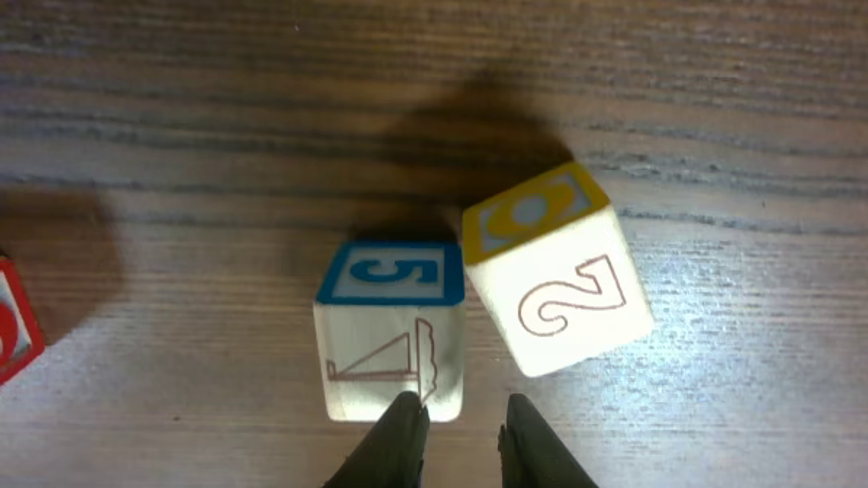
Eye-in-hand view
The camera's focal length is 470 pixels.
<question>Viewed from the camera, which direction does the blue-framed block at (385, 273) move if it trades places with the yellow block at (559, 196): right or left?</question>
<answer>right</answer>
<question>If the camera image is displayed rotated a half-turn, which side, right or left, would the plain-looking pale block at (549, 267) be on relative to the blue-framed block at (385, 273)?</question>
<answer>left</answer>
